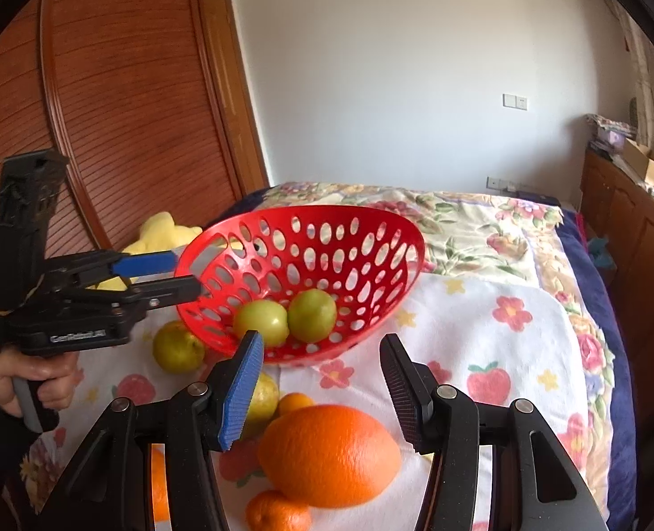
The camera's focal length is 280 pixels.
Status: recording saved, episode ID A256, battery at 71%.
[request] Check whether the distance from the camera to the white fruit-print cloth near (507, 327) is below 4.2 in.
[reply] No.
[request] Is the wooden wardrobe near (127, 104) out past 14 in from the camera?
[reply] Yes.
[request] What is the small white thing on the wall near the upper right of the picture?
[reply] It is a light switch.
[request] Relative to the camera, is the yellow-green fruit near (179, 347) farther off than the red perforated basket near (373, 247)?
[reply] No.
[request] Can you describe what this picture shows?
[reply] Two black grippers, one of them held by a hand, are over a bed with a patterned cloth, a red perforated basket and several green and orange fruits.
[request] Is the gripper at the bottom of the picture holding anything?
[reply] No, its jaws are open and it isn't holding anything.
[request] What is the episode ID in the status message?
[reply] The episode ID is A256.
